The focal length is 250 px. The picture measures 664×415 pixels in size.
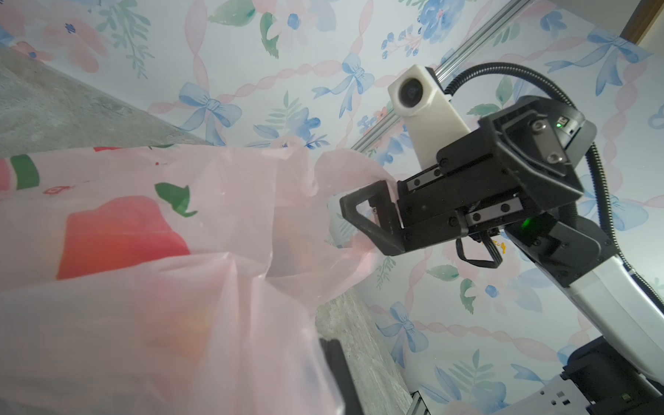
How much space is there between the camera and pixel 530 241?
242mm

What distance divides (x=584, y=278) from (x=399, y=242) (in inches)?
7.60

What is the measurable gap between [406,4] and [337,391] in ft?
2.607

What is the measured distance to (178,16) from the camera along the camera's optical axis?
43.8cm

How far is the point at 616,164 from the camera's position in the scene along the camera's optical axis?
1.955 ft

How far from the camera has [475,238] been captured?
0.200 meters

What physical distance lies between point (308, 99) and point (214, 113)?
253 millimetres

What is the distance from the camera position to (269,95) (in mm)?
637

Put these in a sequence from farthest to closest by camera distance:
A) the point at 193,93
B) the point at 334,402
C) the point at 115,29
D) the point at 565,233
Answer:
the point at 193,93 > the point at 115,29 > the point at 565,233 > the point at 334,402

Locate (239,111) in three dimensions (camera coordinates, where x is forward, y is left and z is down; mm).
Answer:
(629, 237, -230)

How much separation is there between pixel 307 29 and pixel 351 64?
0.544 ft

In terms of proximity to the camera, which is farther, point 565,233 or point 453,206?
point 565,233

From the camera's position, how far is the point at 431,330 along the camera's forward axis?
2.425 ft

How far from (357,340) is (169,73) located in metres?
0.704

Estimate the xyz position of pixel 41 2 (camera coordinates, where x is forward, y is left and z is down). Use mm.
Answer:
(351, 416, -275)

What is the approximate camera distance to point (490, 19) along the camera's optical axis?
2.599 feet

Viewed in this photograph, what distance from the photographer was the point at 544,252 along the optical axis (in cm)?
23.9

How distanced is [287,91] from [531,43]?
0.742 metres

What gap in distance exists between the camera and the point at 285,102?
2.218ft

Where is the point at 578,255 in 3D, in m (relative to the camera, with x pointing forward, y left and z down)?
(0.231, -0.228, 0.042)

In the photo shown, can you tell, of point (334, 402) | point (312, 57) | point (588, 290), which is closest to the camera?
point (334, 402)

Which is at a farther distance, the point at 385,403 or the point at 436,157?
the point at 385,403

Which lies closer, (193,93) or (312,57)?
(193,93)
